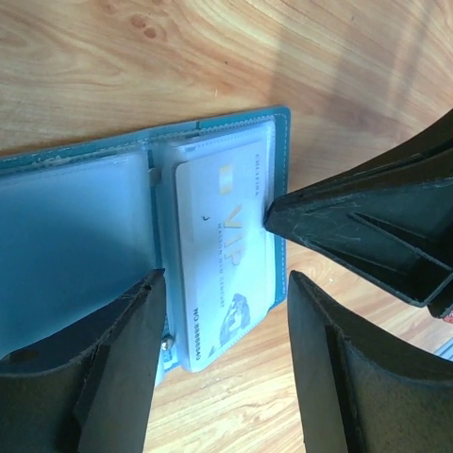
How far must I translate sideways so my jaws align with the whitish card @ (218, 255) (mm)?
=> left 3
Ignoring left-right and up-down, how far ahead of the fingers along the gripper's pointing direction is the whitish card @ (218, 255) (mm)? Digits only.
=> 15
